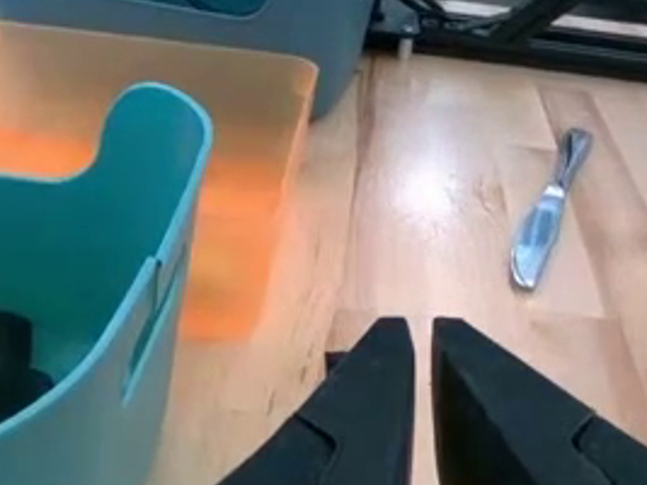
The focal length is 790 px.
Depth of the spot at pixel (333, 153) from the viewer?
1: 493 mm
2: 1046 mm
1
Which is nearer in depth, the spot at pixel (78, 49) or the spot at pixel (25, 384)?
1: the spot at pixel (25, 384)
2: the spot at pixel (78, 49)
1
Which is the far one, the spot at pixel (434, 49) or the spot at pixel (316, 280)?
1: the spot at pixel (316, 280)
2: the spot at pixel (434, 49)
2
the depth at the spot at pixel (73, 347)?
1: 311 mm
2: 473 mm
1
What's the depth of the spot at pixel (156, 134) in this frame?
1: 268 mm
2: 1238 mm
3: 576 mm
4: 124 mm
1
How far off is the spot at pixel (156, 134) from the spot at pixel (434, 49)?
1: 3284 mm
2: 1677 mm
3: 857 mm
4: 438 mm
4
